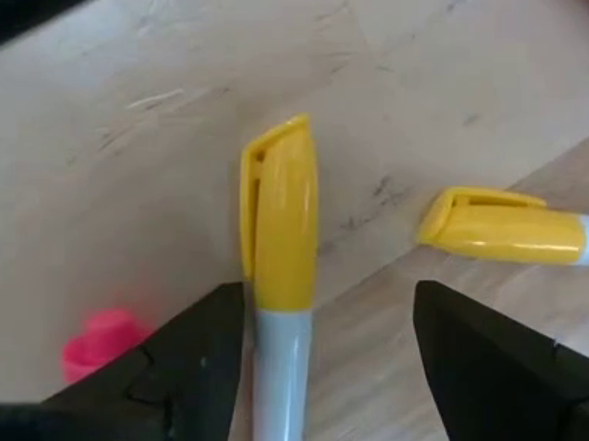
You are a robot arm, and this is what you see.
[request] Which side edge of the image is the white barrel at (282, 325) not nearer to than the yellow cap at (493, 224), right or left?
[A] right
[B] left
[reply] [A] right
[request] Sweeping your eyes across this photo in one direction, from which side, right or left, should you start so that the white barrel is seen before the yellow cap at (493, 224)?
[A] right
[B] left
[reply] [B] left
[request] Working up from the photo's lower edge, would the white barrel be met sooner than the yellow cap at (493, 224)?
[A] yes
[B] no
[reply] [A] yes
[request] Trimming the image from the top edge downward, which of the yellow cap at (493, 224) or the white barrel stays visible longer?
[A] the white barrel
[B] the yellow cap
[reply] [A] the white barrel
